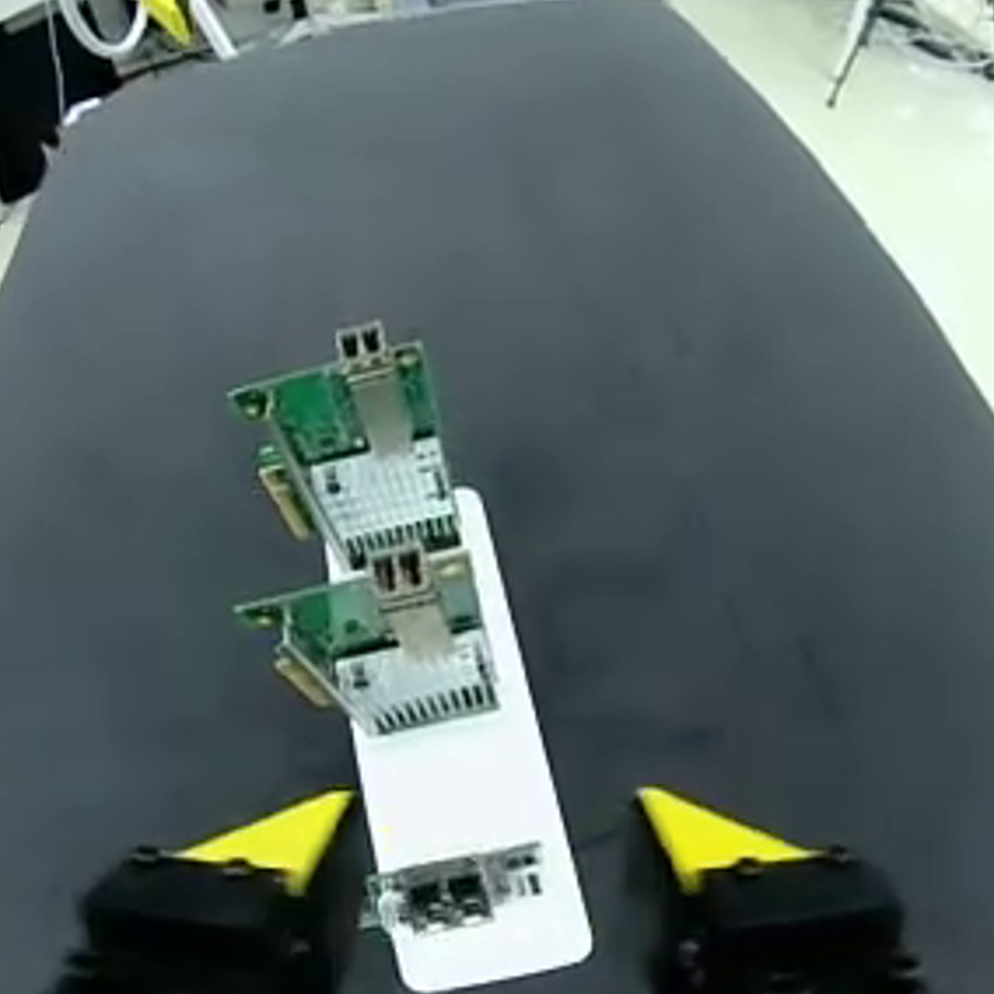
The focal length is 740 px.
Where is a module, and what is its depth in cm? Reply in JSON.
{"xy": [355, 470], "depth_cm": 26.7}
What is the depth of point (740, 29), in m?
2.13
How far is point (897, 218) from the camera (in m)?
1.59
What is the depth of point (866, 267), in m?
0.44
